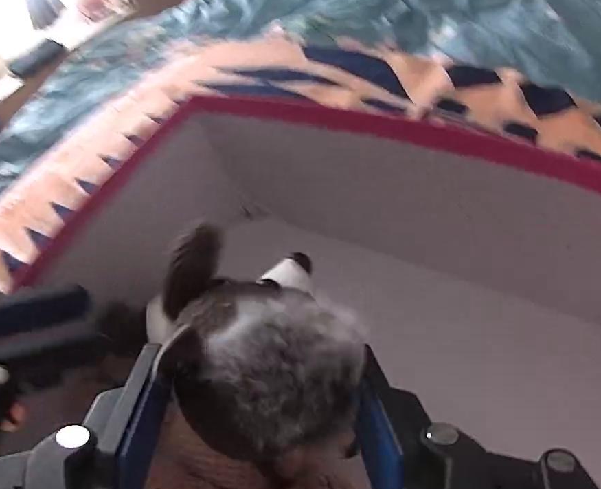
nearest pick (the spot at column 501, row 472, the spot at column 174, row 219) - The spot at column 501, row 472.
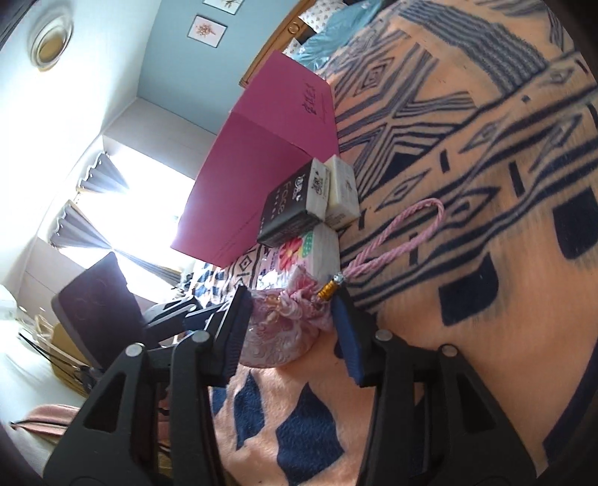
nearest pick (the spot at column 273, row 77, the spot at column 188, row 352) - The spot at column 188, row 352.
